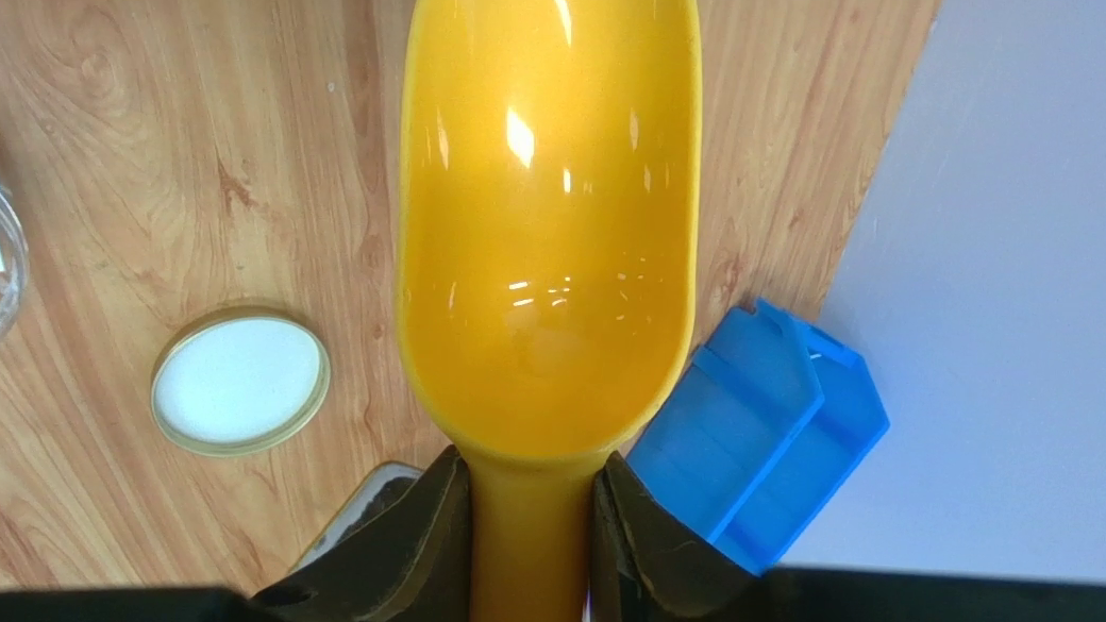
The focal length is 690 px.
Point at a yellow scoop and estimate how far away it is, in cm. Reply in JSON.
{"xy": [551, 89], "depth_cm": 10.9}
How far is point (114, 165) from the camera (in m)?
0.260
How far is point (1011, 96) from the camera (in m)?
0.472
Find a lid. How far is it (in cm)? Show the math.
Location: (244, 371)
Opposite edges: (152, 382), (328, 382)
Size in the image = 328 - 152 = 176 px
True size ≈ 8.6 cm
Distance from the camera = focal length · true size / size in the image = 690 · 8.6 / 176 = 33.7 cm
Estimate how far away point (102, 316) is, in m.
0.291
